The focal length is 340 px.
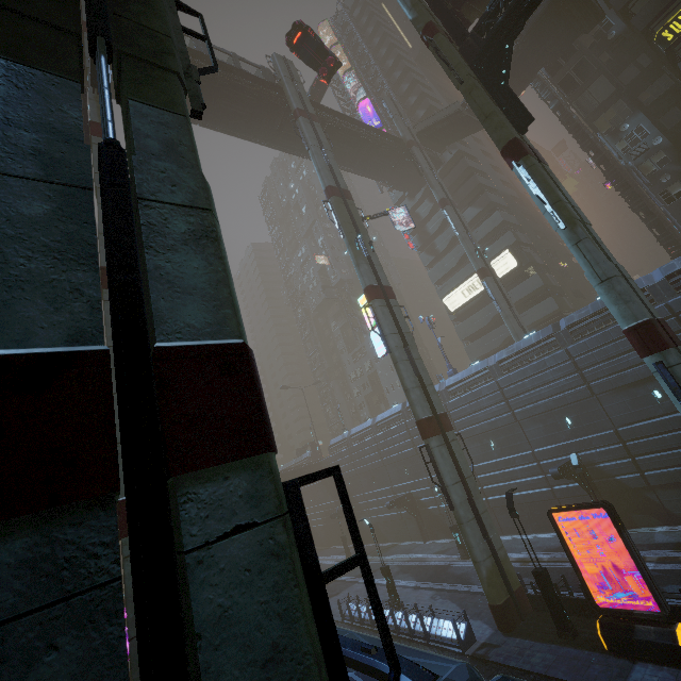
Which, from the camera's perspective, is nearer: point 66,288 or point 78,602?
point 78,602

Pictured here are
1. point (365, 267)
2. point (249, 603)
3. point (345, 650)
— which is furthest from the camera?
point (365, 267)

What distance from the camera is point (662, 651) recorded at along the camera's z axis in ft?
36.6

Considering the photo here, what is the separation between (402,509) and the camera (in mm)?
38438

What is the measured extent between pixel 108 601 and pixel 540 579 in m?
18.3

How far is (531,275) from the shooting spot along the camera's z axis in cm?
3850

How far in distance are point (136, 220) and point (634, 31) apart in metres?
46.7

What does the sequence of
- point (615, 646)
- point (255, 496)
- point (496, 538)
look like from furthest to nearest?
point (496, 538) > point (615, 646) > point (255, 496)

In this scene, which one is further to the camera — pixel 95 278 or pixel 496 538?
pixel 496 538

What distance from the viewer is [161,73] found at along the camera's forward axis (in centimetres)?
485

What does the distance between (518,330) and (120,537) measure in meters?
30.7

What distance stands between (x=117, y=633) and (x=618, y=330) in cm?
2786

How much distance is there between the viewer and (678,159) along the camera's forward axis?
27297 mm

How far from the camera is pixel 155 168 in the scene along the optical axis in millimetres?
3912

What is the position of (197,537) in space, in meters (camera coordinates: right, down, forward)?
(-1.04, 1.43, 2.47)

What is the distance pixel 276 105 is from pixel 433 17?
1756 cm

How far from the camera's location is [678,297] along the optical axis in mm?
19719

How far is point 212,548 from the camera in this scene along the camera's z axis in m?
2.49

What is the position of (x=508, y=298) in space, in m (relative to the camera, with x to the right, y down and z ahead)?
(15.77, -3.95, 32.03)

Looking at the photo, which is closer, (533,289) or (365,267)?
(365,267)

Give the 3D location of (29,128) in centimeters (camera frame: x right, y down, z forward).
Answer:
(-310, -211, 339)

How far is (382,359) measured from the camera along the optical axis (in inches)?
2398

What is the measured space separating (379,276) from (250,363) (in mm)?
20707
